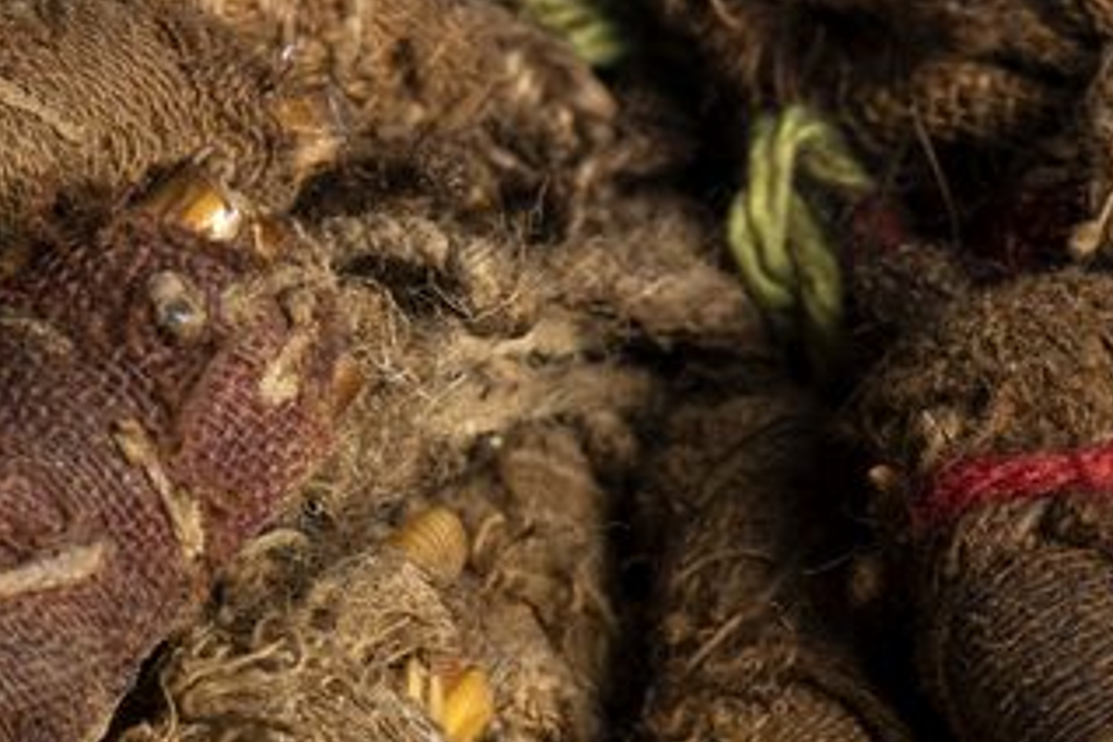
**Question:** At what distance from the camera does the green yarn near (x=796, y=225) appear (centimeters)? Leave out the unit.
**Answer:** 24.8

